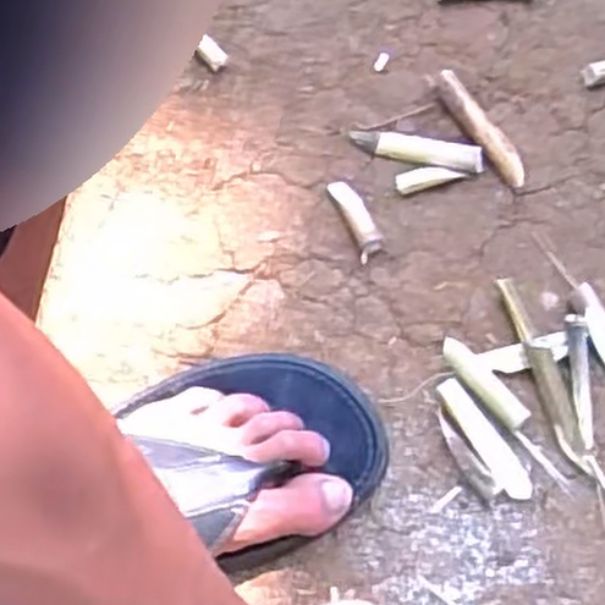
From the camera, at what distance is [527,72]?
0.615 m

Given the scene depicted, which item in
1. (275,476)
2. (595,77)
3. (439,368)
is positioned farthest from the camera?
(595,77)

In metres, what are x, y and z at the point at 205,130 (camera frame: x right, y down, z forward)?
(-0.063, -0.113, 0.614)

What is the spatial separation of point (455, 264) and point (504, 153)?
76 mm

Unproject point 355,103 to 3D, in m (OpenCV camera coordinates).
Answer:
(0.035, -0.131, 0.614)

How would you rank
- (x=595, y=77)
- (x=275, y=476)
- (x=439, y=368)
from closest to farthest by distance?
(x=275, y=476) < (x=439, y=368) < (x=595, y=77)

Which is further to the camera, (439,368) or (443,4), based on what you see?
(443,4)

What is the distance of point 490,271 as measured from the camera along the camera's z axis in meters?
0.570

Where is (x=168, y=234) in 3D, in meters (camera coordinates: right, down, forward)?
(-0.085, -0.043, 0.589)

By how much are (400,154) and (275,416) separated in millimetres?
194

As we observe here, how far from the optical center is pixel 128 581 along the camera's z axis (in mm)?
282

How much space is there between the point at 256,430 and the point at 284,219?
14.8cm

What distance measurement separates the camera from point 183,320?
1.853ft

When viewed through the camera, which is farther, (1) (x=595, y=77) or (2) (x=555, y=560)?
(1) (x=595, y=77)

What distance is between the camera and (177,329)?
0.563 metres

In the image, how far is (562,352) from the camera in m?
0.541

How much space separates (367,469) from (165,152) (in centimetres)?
24.8

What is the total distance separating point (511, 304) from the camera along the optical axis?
546 millimetres

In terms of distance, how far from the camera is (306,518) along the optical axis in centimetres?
48.7

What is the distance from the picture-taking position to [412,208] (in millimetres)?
581

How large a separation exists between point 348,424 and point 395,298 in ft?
0.295

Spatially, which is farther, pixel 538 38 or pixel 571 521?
pixel 538 38

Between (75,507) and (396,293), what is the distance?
329mm
